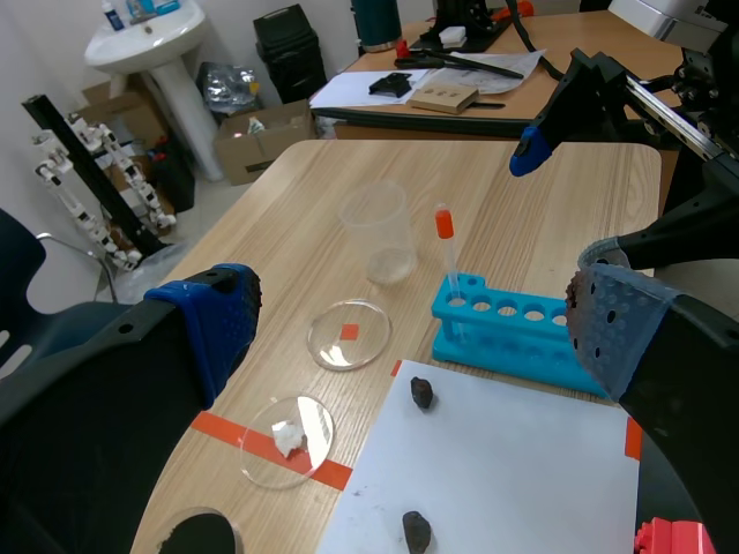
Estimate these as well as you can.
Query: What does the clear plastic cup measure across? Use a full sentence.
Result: The real width of the clear plastic cup is roughly 2.5 inches.
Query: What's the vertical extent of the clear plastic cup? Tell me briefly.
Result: The clear plastic cup stands 3.7 inches high.
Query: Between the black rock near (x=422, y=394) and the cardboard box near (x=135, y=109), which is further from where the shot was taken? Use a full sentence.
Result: Between the cardboard box near (x=135, y=109) and the black rock near (x=422, y=394), the object deeper in the scene is the cardboard box.
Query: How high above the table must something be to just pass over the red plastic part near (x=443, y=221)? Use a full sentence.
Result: The top of the red plastic part near (x=443, y=221) is 6.0 inches above the table.
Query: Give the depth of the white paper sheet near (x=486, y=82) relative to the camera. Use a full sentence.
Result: The range from the camera to the white paper sheet near (x=486, y=82) is 32.1 inches.
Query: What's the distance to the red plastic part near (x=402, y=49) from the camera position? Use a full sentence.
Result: From where the picture was taken, the red plastic part near (x=402, y=49) is about 38.3 inches away.
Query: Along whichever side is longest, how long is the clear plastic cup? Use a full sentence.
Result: Lengthwise, the clear plastic cup comes in at around 4.4 inches.
